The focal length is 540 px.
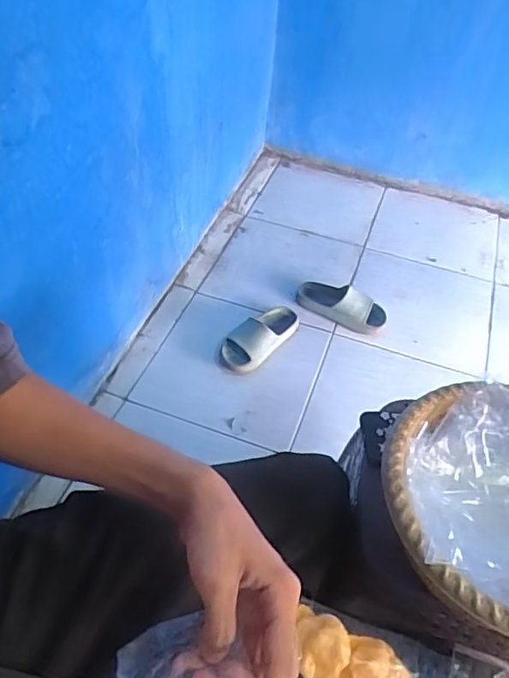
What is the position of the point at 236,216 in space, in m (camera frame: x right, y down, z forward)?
(-0.055, -0.385, 1.696)

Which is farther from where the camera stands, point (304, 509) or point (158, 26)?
point (158, 26)

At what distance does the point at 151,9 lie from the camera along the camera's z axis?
1008 millimetres

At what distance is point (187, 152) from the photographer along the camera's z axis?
4.818 ft

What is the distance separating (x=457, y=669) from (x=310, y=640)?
0.149 metres

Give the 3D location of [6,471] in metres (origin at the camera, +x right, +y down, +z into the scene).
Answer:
(-0.449, 0.240, 0.981)

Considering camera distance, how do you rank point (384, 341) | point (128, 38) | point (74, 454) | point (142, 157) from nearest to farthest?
point (74, 454)
point (128, 38)
point (142, 157)
point (384, 341)

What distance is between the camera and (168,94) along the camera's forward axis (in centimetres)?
118.9

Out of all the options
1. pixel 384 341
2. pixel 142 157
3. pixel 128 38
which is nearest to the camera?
pixel 128 38

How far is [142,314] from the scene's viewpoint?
1.428 meters

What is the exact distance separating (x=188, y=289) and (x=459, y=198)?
1054mm

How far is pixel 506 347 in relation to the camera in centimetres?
150.7

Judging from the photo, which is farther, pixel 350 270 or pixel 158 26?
pixel 350 270

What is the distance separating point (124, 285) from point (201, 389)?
31.2 cm

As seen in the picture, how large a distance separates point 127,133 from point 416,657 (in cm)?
97.8

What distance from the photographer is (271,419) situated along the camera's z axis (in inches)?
50.54

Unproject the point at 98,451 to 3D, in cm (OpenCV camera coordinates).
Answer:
(-12.0, 8.7, 41.7)

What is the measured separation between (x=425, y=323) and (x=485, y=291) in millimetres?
284

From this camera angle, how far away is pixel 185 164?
57.97 inches

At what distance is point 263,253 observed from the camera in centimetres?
163.9

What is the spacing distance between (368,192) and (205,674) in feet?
5.685

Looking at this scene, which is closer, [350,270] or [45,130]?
[45,130]

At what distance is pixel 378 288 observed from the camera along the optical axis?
62.23 inches
